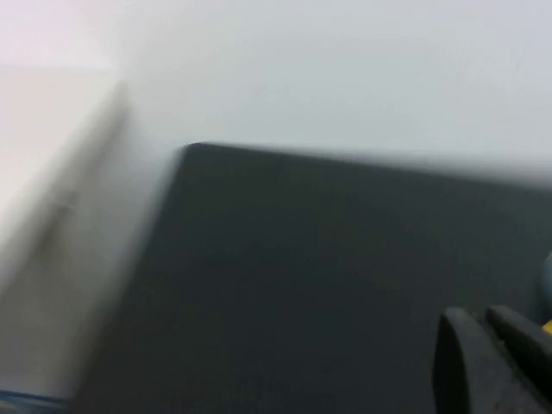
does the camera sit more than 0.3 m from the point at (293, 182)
yes
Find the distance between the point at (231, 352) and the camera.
0.395 m
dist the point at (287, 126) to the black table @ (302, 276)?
0.203 m
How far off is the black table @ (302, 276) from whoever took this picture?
0.475 m
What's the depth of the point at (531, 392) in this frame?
0.081 m
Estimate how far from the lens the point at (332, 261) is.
0.498 m
